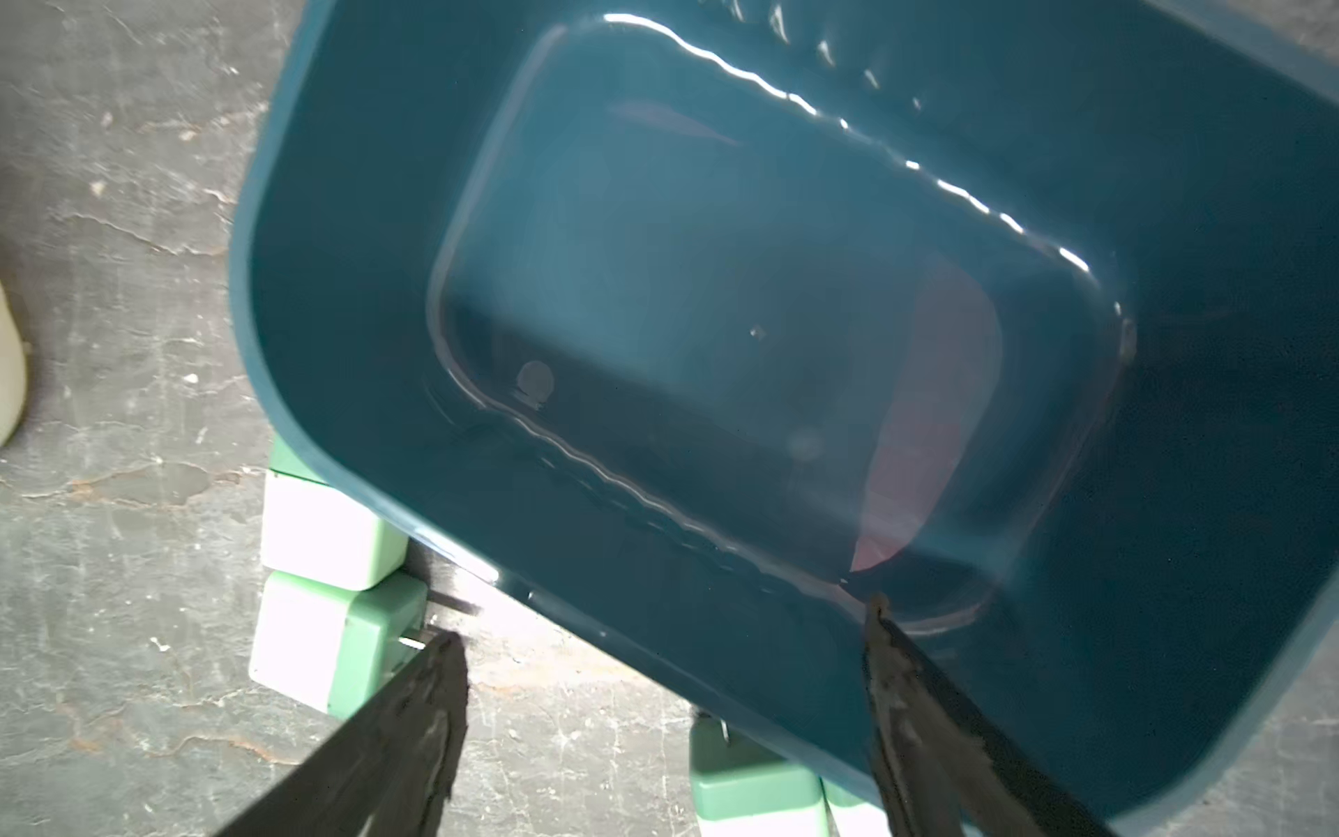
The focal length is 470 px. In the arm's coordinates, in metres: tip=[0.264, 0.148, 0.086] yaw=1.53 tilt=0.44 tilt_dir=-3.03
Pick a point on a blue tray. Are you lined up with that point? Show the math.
Blue tray: at (750, 312)
Going straight down, the gripper lands at: (675, 576)
Error right in the picture ≈ 0.025 m
Error up in the picture ≈ 0.082 m
Picture right, in the arm's axes = (cos(yaw), sin(yaw)) = (cos(1.53), sin(1.53)) = (0.041, 0.999)
Picture up, in the arm's axes = (-sin(yaw), cos(yaw)) = (-0.999, 0.041)
Move = error right × picture right + error up × picture up = 0.025 × (0.041, 0.999) + 0.082 × (-0.999, 0.041) = (-0.081, 0.028) m
Target = tip + move = (0.264, 0.148) + (-0.081, 0.028) = (0.183, 0.176) m
Length of the move = √((-0.081)² + 0.028²) = 0.086 m
Lined up (within 0.02 m)? 0.086 ≥ 0.02, so no
